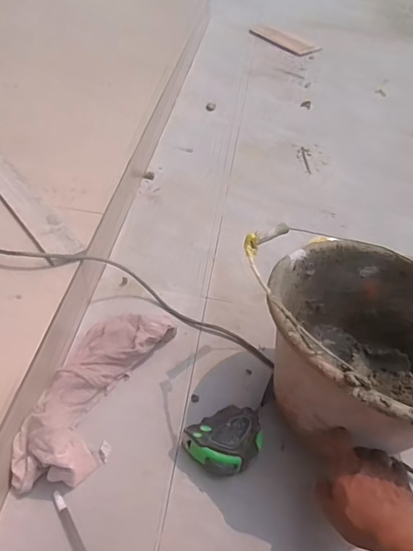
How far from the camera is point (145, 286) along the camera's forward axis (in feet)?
2.483

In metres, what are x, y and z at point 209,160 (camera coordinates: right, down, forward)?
(0.006, -0.272, 1.037)

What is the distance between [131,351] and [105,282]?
173 mm

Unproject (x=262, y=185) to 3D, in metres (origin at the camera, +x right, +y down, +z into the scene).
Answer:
(0.127, -0.205, 0.992)

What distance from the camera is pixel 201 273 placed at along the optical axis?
2.630ft

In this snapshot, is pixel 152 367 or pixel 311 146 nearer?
pixel 152 367

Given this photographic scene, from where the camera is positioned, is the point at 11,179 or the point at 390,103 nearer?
the point at 11,179

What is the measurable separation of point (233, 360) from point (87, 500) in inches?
10.90

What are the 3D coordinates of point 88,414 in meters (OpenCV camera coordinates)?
(-0.162, 0.190, 0.599)

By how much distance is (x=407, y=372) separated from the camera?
0.607 m

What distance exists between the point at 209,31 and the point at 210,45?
0.112 m

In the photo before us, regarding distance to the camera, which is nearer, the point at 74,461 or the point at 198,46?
the point at 74,461

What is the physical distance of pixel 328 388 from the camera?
457 mm

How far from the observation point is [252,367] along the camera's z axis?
67.5cm

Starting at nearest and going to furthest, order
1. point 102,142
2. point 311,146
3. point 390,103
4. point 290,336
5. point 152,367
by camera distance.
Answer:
point 290,336
point 152,367
point 102,142
point 311,146
point 390,103

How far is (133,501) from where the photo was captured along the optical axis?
54.0 cm

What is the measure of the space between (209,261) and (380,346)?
1.087 feet

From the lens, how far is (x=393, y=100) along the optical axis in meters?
1.308

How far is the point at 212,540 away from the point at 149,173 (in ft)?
2.348

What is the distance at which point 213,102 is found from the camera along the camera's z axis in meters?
1.204

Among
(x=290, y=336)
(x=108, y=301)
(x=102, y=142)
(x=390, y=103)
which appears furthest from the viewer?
(x=390, y=103)

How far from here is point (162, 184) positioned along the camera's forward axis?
0.954m

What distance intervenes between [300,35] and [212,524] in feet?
5.263
